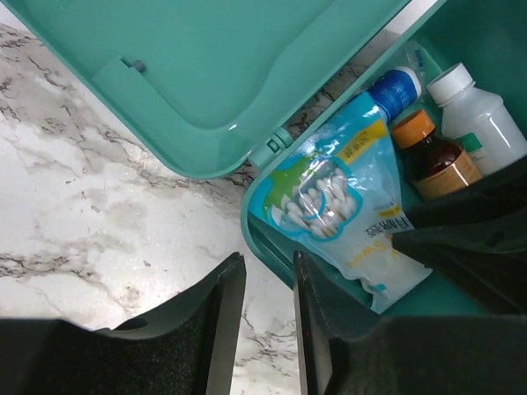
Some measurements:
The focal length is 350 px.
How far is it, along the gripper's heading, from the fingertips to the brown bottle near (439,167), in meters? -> Roughly 0.102 meters.
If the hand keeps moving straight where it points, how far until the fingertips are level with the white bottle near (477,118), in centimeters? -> 12.9 centimeters more.
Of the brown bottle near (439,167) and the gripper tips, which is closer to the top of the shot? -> The brown bottle near (439,167) is nearer the top of the shot than the gripper tips.
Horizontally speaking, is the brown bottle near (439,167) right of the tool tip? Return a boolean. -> true
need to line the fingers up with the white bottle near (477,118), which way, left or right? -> Pretty sure it's right.
